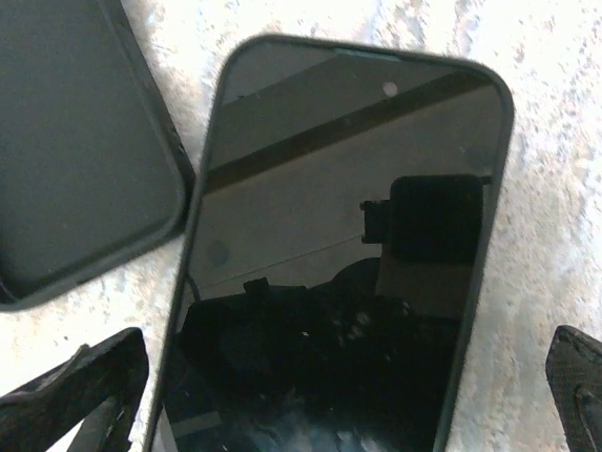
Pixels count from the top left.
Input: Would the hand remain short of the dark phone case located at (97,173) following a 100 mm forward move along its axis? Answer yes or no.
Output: no
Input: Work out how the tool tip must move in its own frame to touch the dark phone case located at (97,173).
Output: 7.6 cm to the left, 2.6 cm up and 4.3 cm forward
